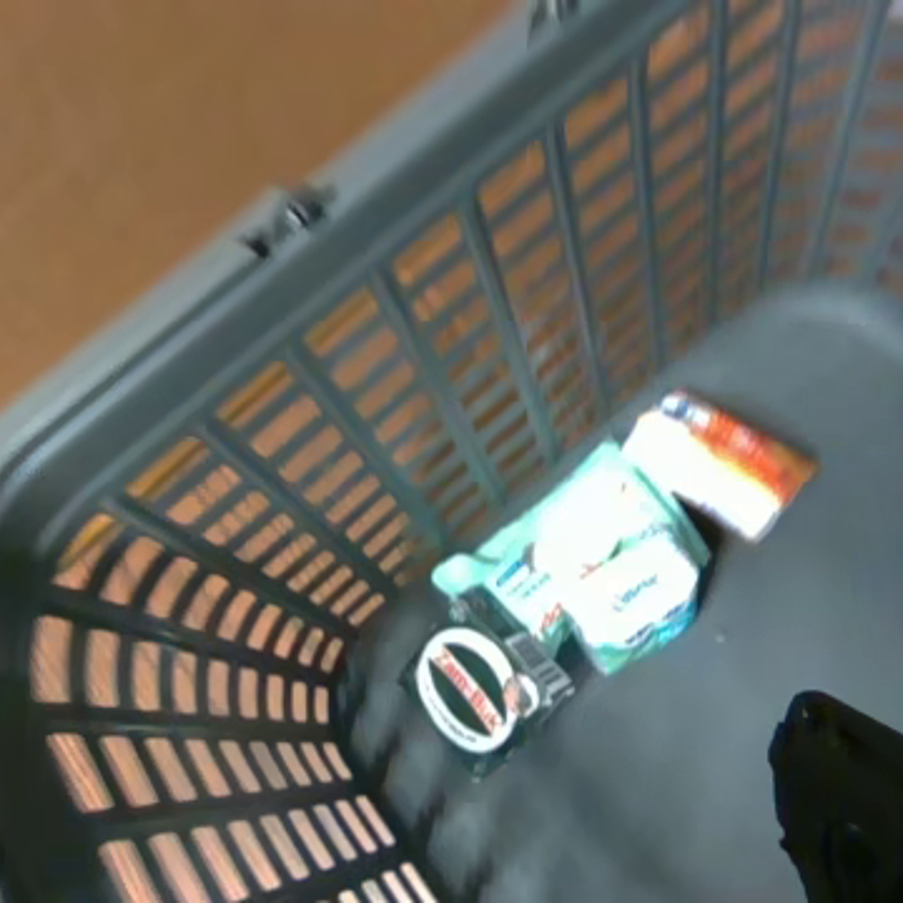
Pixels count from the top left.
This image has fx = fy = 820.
From the hand's current position, the pale green packet is to the right.
Counting only the direction the gripper points, the pale green packet is ahead of the jaw tips by 24.5 cm.
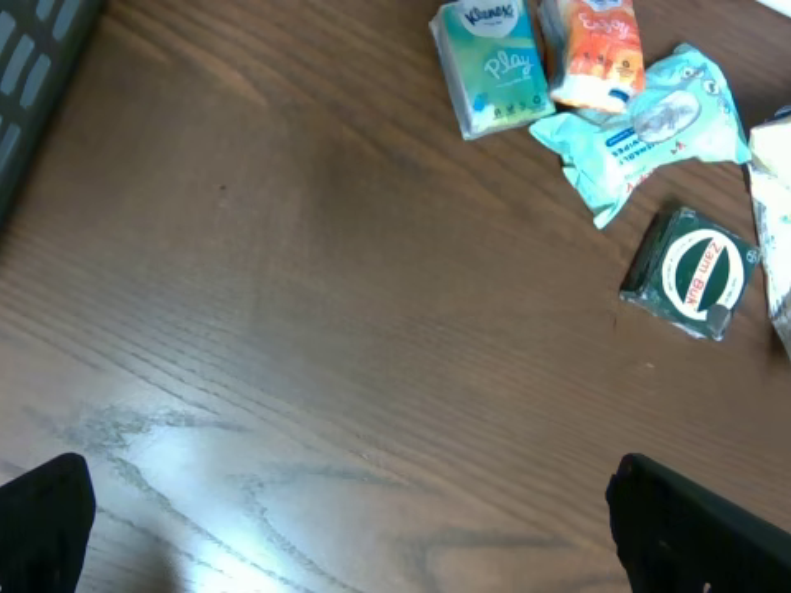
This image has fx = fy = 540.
From the hand's current position, the dark green box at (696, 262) is to the right.
Counting only the direction the gripper points, the dark green box is ahead of the jaw tips by 23.1 cm.
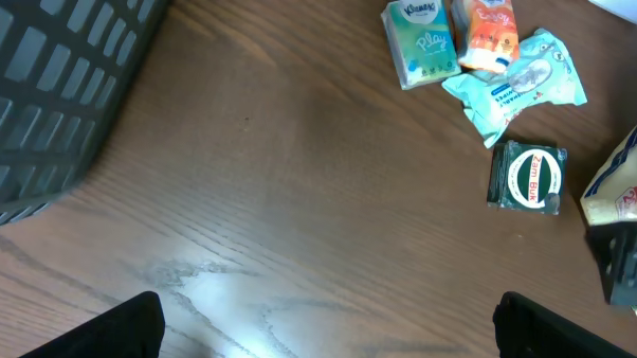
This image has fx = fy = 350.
From the hand's current position, the snack bag at (485, 21) is to the right.
Counting only the direction the gripper points, the snack bag at (485, 21) is ahead of the jaw tips by 25.2 cm.
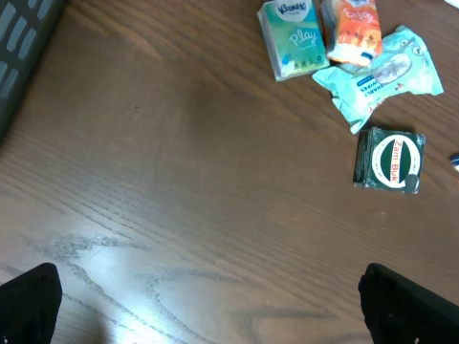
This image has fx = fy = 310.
From the hand's current position, the snack bag at (351, 19) is to the right.
Counting only the direction the gripper points, the snack bag at (351, 19) is ahead of the jaw tips by 25.2 cm.
